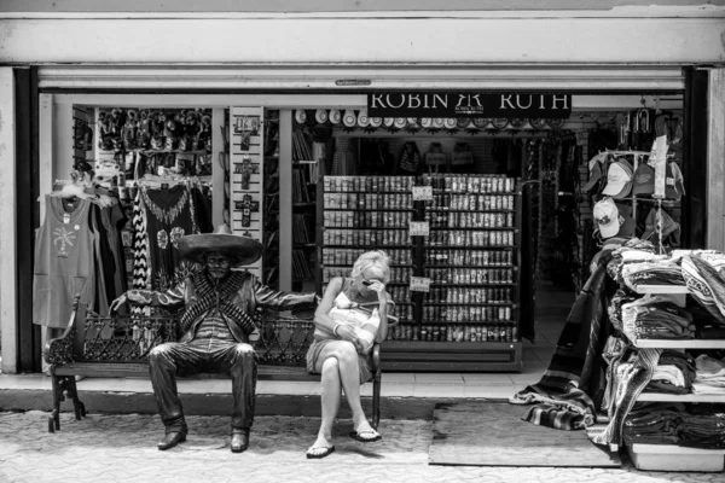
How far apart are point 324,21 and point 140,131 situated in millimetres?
3075

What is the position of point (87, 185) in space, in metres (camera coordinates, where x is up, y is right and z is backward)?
(0.49, -2.39, -8.48)

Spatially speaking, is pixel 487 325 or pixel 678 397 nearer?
pixel 678 397

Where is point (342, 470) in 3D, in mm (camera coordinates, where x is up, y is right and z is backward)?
(-1414, -123, -6020)

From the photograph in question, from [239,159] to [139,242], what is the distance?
138cm

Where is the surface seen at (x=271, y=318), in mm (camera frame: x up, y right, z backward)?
(-580, -690, -7367)

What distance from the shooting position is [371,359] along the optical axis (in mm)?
6723

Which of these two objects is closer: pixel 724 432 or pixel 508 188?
pixel 724 432

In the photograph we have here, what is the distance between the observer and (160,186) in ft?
29.9

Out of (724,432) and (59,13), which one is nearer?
(724,432)

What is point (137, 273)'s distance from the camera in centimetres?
922

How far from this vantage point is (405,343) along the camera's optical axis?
8828 millimetres

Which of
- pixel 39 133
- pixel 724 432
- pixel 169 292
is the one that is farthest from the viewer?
pixel 39 133

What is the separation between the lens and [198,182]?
934cm

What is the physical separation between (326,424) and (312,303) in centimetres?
98

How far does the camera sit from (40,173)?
27.7ft

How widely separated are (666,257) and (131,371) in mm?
3792

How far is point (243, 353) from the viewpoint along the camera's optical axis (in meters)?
6.55

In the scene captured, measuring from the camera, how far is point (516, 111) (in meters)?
8.46

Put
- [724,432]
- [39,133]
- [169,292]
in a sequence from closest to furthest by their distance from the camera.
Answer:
[724,432], [169,292], [39,133]

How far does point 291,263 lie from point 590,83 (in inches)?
145

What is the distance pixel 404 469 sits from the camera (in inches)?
239

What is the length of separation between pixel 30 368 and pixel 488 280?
4113mm
